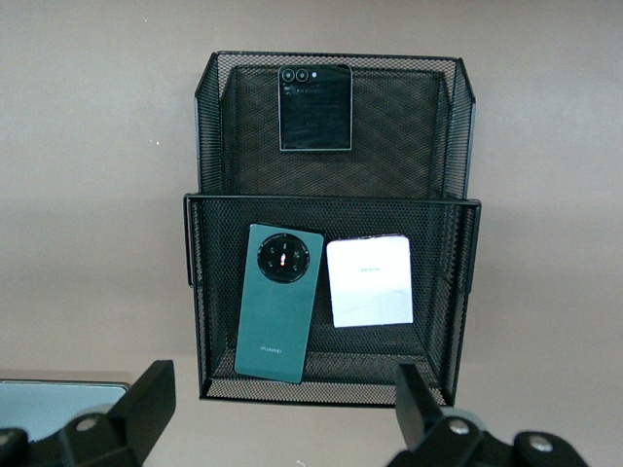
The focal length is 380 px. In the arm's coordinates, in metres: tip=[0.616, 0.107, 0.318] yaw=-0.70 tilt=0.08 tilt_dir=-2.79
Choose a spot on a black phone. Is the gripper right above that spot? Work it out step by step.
Black phone: at (314, 91)
Spot straight below the gripper: (308, 262)
Offset right in the picture ≈ 0.007 m
Offset up in the picture ≈ 0.159 m
Picture right, in the arm's axes = (cos(yaw), sin(yaw)) = (cos(-0.70), sin(-0.70)) = (0.765, -0.644)
Picture up, in the arm's axes = (-sin(yaw), cos(yaw)) = (0.644, 0.765)
Move = offset right × picture right + offset up × picture up = 0.007 × (0.765, -0.644) + 0.159 × (0.644, 0.765) = (0.108, 0.117) m
Target = tip + move = (0.616, 0.107) + (0.108, 0.117) = (0.724, 0.224) m
Distance to move = √(0.108² + 0.117²) = 0.159 m
Lined up (within 0.02 m)? 0.159 ≥ 0.02, so no
